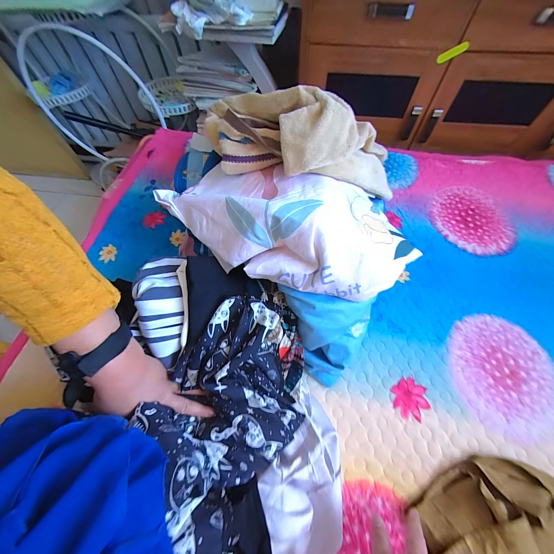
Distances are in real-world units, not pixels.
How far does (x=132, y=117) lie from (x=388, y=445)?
1.784 meters

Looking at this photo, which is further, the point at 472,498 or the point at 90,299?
the point at 472,498

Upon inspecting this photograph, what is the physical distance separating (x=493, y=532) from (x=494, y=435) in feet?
0.476

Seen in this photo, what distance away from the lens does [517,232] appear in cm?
62.1

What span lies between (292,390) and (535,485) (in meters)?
0.385

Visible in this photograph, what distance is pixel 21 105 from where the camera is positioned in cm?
115.2

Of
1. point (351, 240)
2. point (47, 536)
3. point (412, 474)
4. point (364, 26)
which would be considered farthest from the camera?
point (364, 26)

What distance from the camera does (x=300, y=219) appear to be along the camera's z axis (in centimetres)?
33.7

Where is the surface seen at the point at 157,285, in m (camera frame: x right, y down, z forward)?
(-0.192, 0.013, 0.380)

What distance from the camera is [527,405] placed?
1.442 ft

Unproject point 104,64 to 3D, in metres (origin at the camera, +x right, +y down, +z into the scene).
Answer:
(-0.793, -0.975, 1.089)

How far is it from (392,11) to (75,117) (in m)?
1.150

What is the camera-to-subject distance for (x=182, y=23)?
0.583 m

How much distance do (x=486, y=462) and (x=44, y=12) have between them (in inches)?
59.62

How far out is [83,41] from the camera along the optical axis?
1011mm

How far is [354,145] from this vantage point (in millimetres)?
367

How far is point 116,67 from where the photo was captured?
1.085m

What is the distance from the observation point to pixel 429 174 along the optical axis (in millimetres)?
725

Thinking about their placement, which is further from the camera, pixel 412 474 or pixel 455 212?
pixel 455 212

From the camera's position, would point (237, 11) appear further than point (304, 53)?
No

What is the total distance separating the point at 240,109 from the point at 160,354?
0.441 m

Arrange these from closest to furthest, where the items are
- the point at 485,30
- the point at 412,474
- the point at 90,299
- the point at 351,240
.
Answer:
the point at 90,299 → the point at 351,240 → the point at 412,474 → the point at 485,30

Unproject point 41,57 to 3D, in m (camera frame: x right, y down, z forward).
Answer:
(-1.089, -1.017, 1.099)
